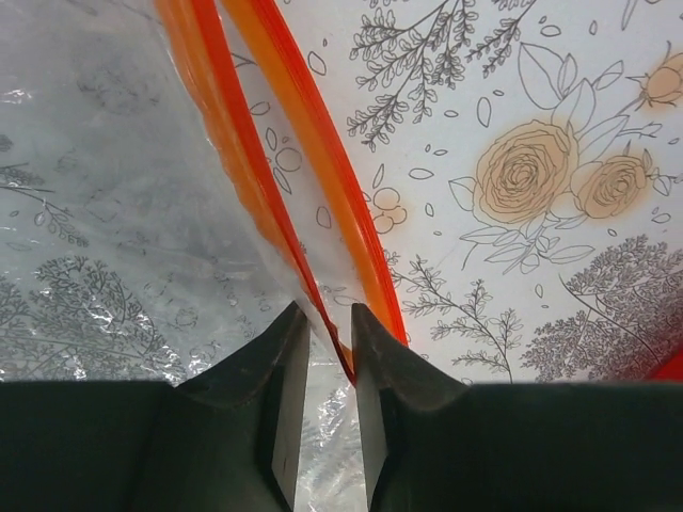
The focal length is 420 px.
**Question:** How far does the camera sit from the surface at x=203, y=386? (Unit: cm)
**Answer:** Its depth is about 7.3 centimetres.

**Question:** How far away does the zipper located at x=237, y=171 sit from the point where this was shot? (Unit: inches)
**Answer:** I'd estimate 5.1 inches.

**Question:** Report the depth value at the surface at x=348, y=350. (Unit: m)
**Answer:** That's 0.183 metres.

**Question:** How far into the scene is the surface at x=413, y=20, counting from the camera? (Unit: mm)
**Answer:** Somewhere near 117 millimetres.

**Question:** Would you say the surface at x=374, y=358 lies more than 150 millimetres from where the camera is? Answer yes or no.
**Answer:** no

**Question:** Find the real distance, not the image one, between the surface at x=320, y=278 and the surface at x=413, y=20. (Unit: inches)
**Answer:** I get 3.6 inches.

